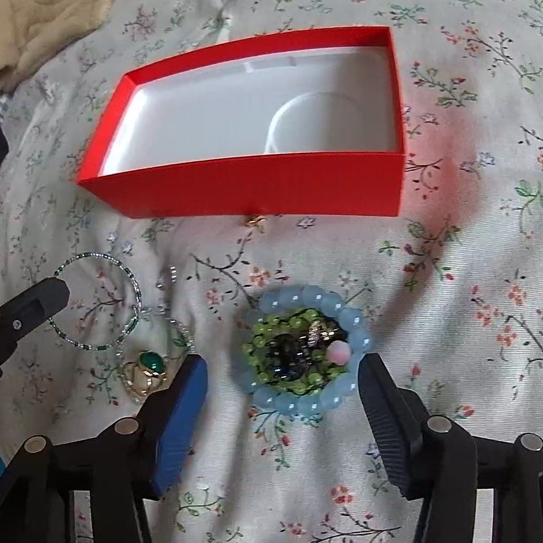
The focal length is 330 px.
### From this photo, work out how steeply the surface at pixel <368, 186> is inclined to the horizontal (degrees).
88

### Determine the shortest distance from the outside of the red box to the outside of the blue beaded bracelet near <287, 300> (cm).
4

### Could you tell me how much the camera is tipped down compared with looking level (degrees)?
66

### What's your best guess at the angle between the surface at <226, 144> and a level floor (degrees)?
3

